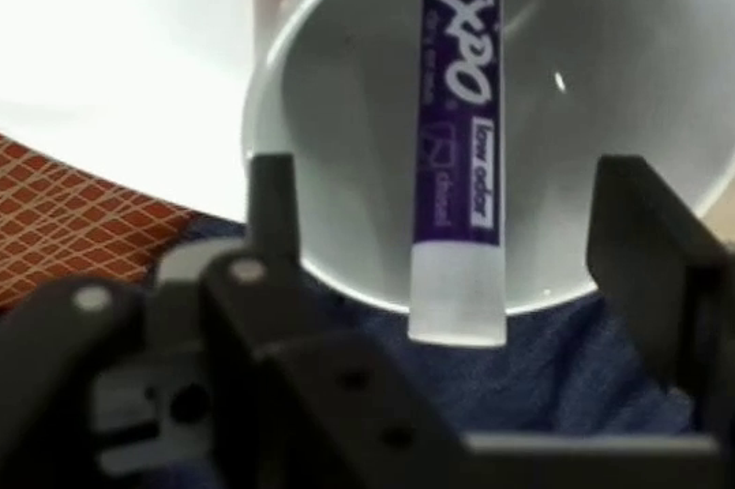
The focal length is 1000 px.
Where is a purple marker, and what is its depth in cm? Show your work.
Location: (454, 249)
Endpoints: (417, 127), (501, 127)
Apparent span = 501 - 417 = 84 px
Physical span ≈ 1.5 cm
Distance from the camera = focal length × physical span / apparent span = 1000 × 1.5 / 84 = 17.9 cm
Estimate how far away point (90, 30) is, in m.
0.264
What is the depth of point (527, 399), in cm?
68.4
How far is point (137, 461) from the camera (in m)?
0.119
